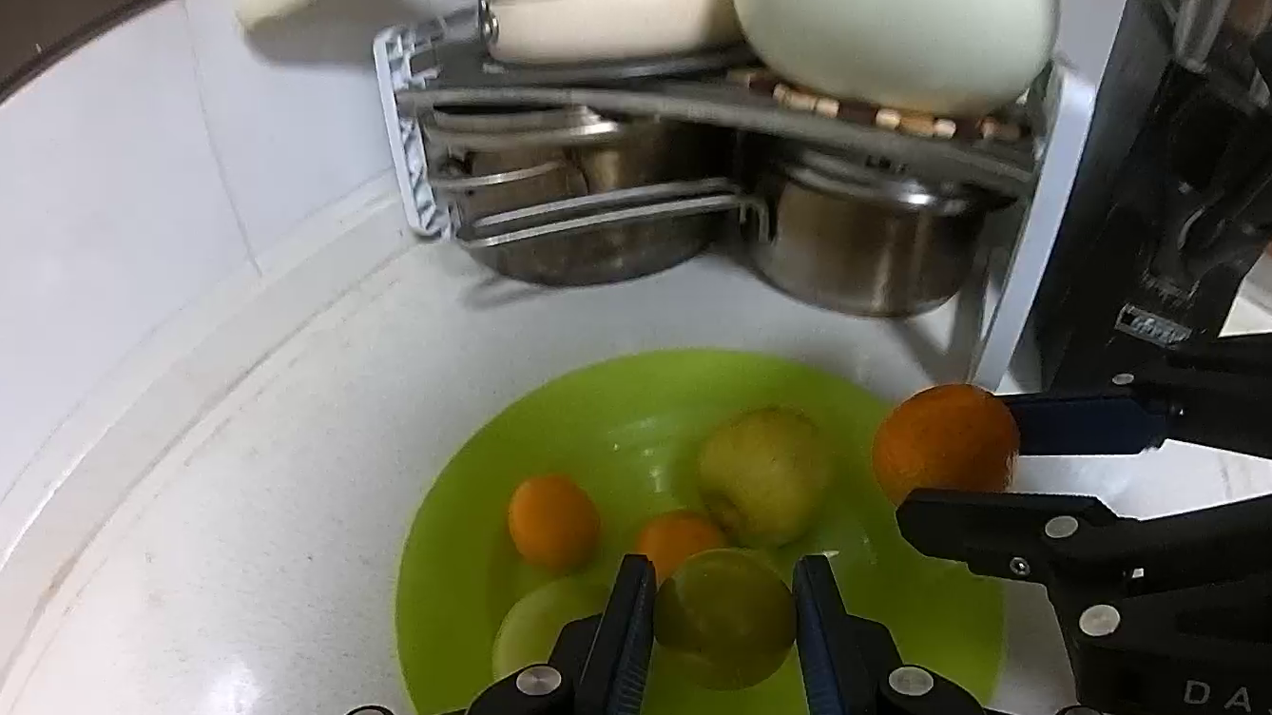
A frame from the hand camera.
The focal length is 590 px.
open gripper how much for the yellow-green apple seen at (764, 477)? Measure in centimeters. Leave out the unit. 4.8
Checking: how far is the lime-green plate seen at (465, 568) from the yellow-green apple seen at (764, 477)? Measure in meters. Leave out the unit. 0.113
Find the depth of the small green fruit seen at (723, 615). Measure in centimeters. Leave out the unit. 10.7
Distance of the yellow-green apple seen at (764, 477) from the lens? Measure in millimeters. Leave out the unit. 193
